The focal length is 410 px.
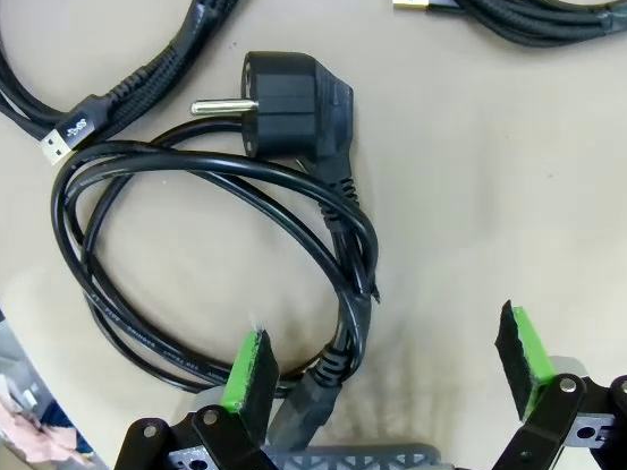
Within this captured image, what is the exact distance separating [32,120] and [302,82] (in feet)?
0.44

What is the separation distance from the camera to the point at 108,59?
0.499ft

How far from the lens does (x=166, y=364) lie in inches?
8.87

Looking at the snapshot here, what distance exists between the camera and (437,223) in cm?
16.6

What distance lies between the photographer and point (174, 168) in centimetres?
13.8

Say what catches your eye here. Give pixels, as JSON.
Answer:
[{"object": "plug cord", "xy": [352, 236]}]

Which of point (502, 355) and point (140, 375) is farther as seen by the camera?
point (140, 375)

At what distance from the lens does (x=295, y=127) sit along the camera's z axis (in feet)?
0.41

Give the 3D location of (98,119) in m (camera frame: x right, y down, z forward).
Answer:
(-0.086, -0.046, 0.144)

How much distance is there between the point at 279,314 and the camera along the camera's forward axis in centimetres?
19.7

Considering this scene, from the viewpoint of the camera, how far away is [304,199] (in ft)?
0.56

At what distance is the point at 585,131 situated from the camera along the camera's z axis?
0.458 feet

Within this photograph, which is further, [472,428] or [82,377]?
[82,377]

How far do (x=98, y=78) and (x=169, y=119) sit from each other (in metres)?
0.04

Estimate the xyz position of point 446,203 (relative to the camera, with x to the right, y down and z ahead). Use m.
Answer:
(0.054, -0.013, 0.162)

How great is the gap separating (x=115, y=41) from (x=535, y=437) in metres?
0.20

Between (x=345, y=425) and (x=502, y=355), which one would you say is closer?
(x=502, y=355)
